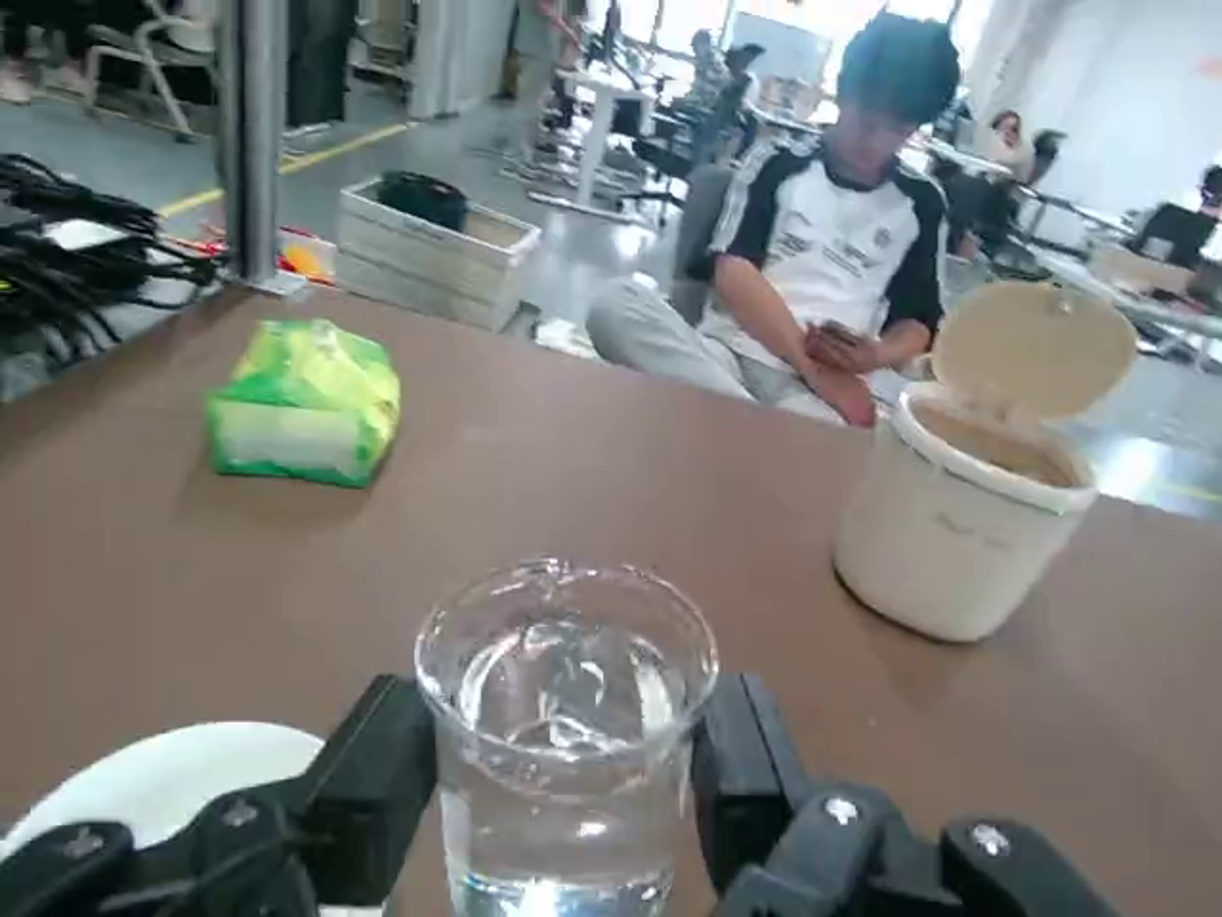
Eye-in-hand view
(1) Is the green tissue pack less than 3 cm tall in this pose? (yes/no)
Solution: No.
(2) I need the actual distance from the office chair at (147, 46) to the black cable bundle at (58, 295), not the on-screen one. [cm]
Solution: 441.4 cm.
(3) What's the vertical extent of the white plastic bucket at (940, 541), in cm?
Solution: 13.5 cm.
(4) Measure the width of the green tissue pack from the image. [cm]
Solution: 12.4 cm.
